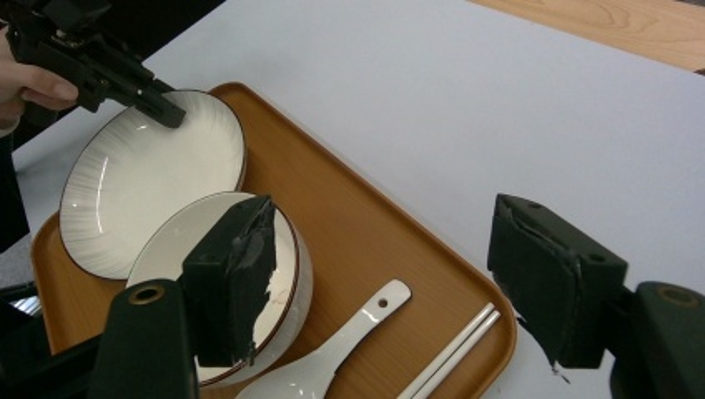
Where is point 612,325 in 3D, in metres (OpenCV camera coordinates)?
(0.048, 0.023, 0.066)

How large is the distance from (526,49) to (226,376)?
0.34 m

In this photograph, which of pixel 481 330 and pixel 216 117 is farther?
pixel 216 117

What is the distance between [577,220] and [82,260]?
0.39 m

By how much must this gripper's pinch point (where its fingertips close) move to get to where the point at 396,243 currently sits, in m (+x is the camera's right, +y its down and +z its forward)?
(0.023, 0.025, 0.143)

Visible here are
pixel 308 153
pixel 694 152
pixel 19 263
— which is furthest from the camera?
pixel 19 263

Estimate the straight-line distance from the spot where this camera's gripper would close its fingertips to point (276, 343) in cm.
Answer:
11.0

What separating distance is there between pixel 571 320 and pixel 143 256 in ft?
0.78

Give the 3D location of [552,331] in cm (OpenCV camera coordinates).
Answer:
(4.1, 2.7, 7.3)

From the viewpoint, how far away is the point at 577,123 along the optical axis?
268mm

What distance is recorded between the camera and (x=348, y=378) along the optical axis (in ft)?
0.72

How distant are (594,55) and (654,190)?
0.428ft

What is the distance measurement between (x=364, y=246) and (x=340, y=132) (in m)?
0.12

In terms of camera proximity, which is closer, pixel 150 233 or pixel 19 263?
pixel 150 233

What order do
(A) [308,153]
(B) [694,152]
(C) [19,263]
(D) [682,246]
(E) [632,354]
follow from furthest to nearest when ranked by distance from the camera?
(C) [19,263], (A) [308,153], (B) [694,152], (D) [682,246], (E) [632,354]

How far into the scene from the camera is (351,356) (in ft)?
0.74

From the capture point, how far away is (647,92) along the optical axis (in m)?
0.27

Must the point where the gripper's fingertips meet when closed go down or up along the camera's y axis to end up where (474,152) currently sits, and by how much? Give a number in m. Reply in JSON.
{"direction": "up", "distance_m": 0.043}

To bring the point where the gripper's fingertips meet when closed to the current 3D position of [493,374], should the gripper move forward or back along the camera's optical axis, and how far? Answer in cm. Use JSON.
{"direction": "forward", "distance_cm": 7.9}

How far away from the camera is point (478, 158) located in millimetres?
276

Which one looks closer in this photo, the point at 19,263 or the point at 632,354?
the point at 632,354

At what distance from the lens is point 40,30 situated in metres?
0.29

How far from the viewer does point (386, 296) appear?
229 mm

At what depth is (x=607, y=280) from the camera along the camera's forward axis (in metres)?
0.07

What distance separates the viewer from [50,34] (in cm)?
29.1

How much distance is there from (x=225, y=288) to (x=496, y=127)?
269mm

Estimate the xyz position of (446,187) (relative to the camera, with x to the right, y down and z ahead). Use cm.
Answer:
(7.1, -0.9, 27.2)
